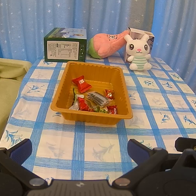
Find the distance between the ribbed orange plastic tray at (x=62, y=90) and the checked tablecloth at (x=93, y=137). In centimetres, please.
I'd say 16.5 cm.
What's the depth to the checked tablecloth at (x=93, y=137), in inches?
Around 15.0 in.
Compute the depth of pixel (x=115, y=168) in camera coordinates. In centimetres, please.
About 31.8 cm from the camera.
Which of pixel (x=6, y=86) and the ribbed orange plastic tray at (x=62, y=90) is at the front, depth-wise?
Pretty sure it's the ribbed orange plastic tray at (x=62, y=90).
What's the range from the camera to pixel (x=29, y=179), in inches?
Roughly 2.2 in from the viewpoint.
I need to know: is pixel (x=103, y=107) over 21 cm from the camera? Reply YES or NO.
YES
